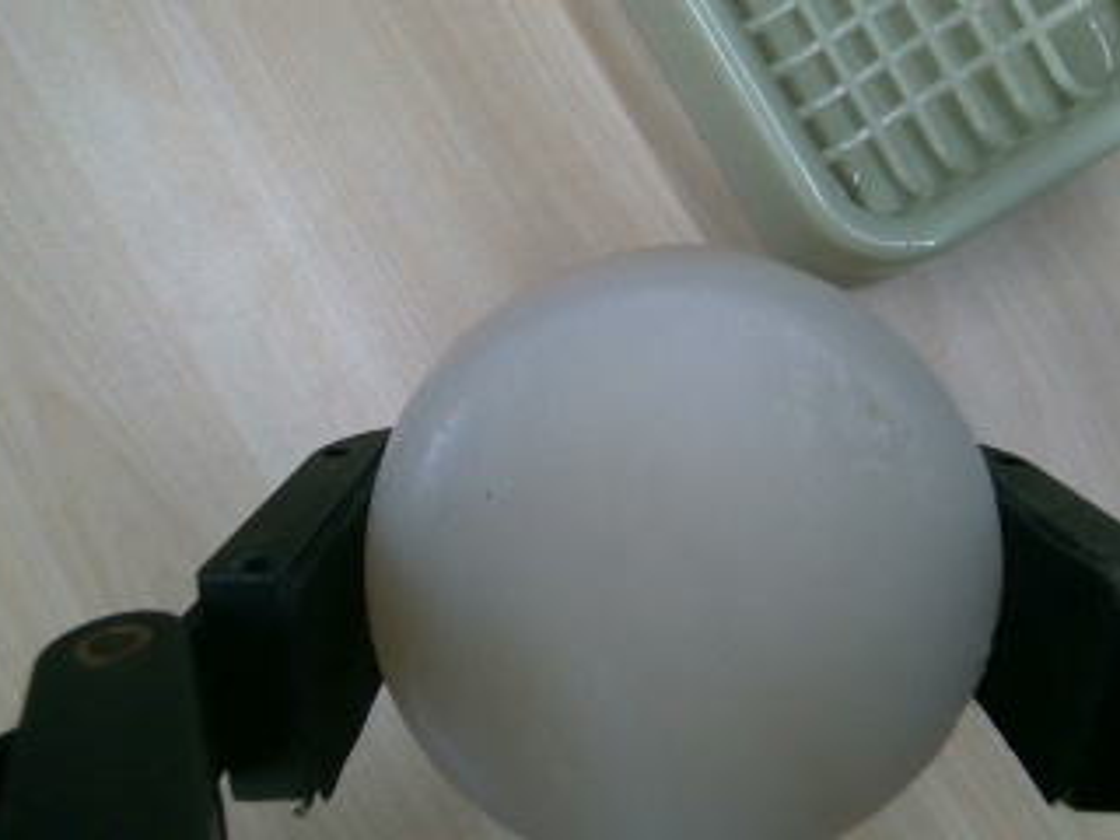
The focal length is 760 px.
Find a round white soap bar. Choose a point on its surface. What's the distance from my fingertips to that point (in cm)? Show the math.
Where the fingertips would meet: at (643, 463), depth: about 11.2 cm
Round white soap bar: at (684, 540), depth: about 7.2 cm
Forward = object depth - fingertip depth = 7.2 - 11.2 = -4.0 cm
Right of the fingertips: about 0.1 cm
Down from the fingertips: about 0.5 cm
Total distance = sqrt(forward^2 + right^2 + down^2) = sqrt((-4.0)^2 + 0.1^2 + 0.5^2) = 4.0 cm
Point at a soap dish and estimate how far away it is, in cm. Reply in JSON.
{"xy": [897, 113], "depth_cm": 15.0}
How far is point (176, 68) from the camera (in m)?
0.172
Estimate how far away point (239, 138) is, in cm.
17.3
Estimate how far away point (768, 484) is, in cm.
7.1
